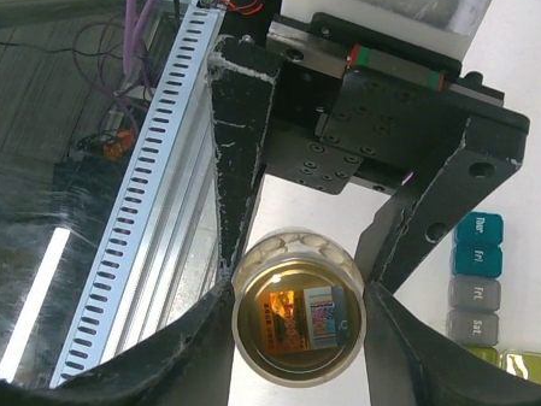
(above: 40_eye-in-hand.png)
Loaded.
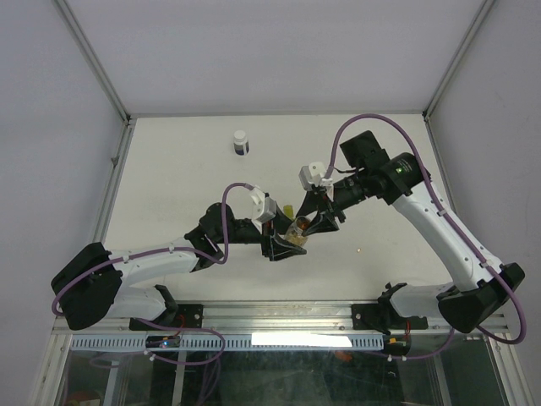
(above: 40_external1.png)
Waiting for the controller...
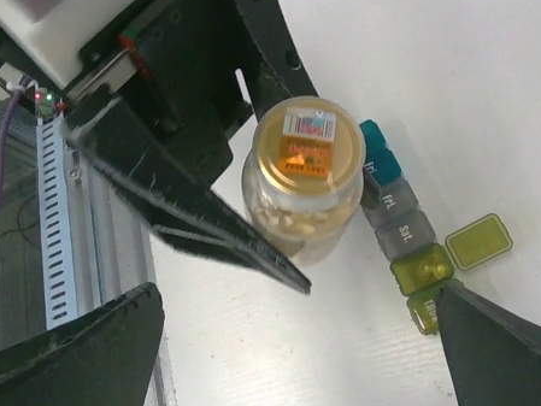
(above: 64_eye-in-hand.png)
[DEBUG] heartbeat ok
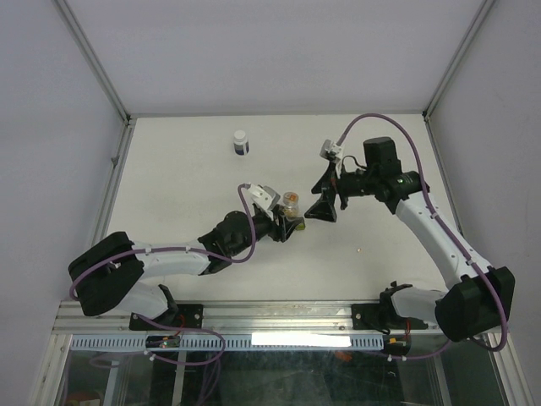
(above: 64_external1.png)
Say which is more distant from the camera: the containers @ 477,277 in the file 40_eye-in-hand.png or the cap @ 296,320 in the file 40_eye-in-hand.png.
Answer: containers
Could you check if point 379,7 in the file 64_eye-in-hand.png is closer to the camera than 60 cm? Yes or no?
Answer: Yes
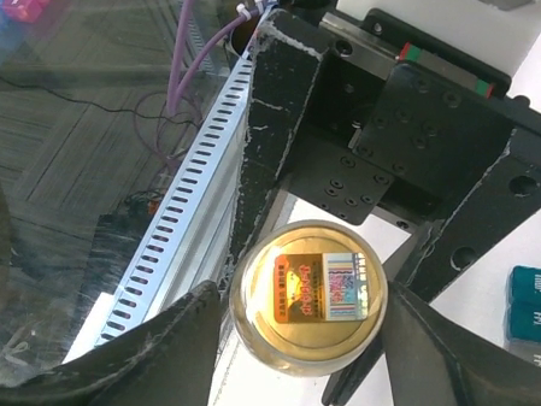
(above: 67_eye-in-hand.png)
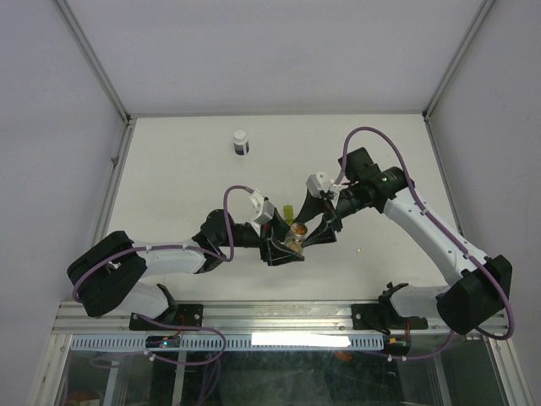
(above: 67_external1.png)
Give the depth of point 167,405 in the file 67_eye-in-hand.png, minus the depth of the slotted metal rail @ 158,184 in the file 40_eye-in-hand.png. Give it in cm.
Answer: -38.2
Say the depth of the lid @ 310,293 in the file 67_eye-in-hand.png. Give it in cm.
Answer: 12.1
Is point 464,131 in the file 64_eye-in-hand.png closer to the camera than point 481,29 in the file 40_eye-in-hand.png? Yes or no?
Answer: Yes
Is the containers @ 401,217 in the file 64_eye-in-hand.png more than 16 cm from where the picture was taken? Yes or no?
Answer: Yes
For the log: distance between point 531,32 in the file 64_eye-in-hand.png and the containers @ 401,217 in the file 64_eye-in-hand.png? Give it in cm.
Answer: 19.5
